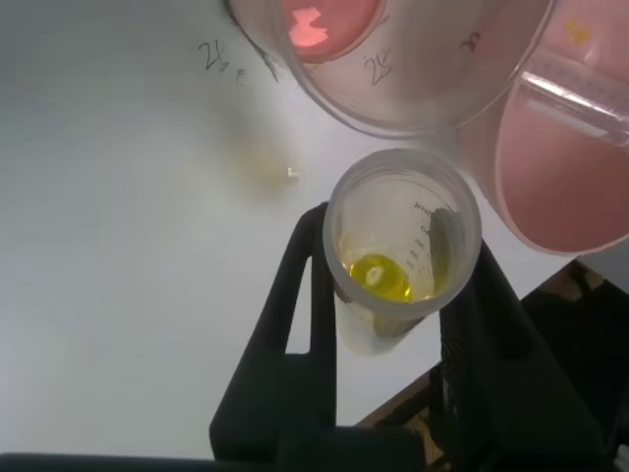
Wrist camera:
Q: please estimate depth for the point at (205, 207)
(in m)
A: around 0.223 m
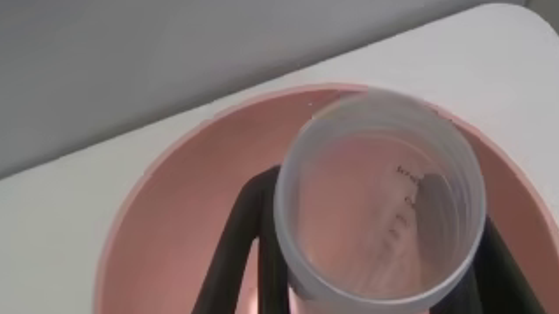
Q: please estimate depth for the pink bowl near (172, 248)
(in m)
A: around 0.210 m
